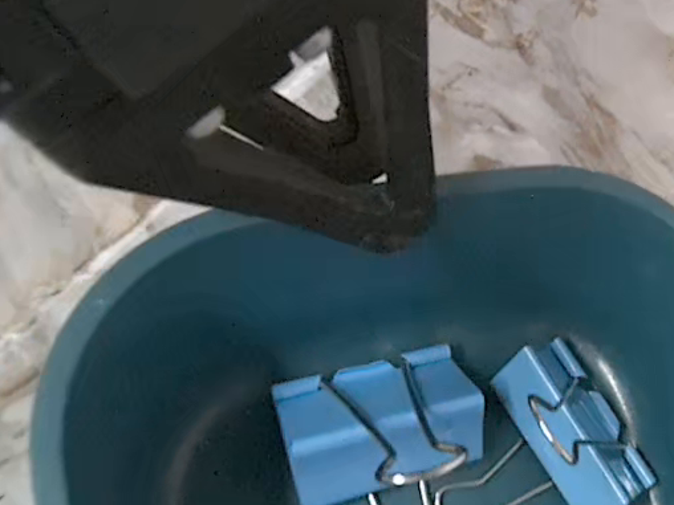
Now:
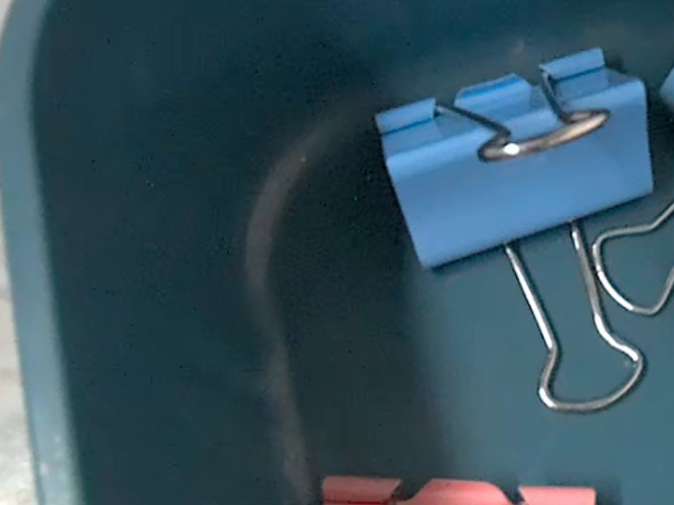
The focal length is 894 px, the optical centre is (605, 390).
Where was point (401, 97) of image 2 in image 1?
[291, 372]
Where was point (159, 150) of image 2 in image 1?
[120, 442]
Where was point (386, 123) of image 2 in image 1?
[279, 394]
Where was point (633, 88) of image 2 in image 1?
[474, 397]
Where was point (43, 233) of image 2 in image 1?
out of view
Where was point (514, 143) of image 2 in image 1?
[387, 435]
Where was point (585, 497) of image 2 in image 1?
out of view
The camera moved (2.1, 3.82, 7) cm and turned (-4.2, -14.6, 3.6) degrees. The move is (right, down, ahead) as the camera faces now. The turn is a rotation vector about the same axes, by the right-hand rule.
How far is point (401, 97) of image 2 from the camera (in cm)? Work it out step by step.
In image 1: (291, 372)
Lens distortion: small, but non-square pixels can throw off triangulation
Estimated depth ~ 19.3 cm
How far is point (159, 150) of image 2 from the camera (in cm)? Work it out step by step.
In image 1: (120, 442)
Lens distortion: small, but non-square pixels can throw off triangulation
Estimated depth ~ 15.1 cm
